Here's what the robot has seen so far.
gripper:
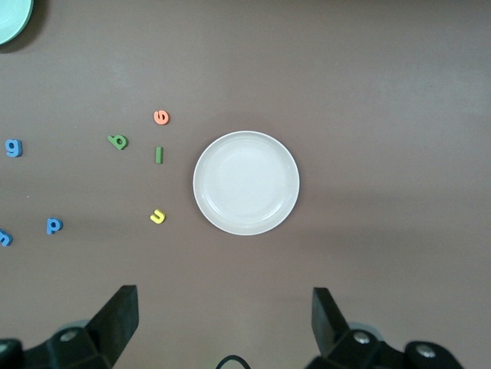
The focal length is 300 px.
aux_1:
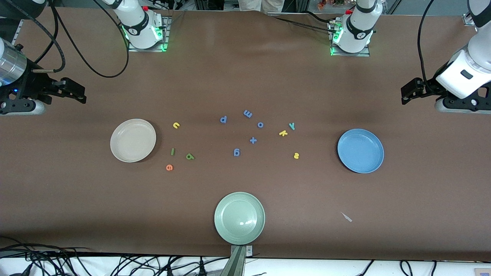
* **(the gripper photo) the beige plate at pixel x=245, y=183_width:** 19.9 cm
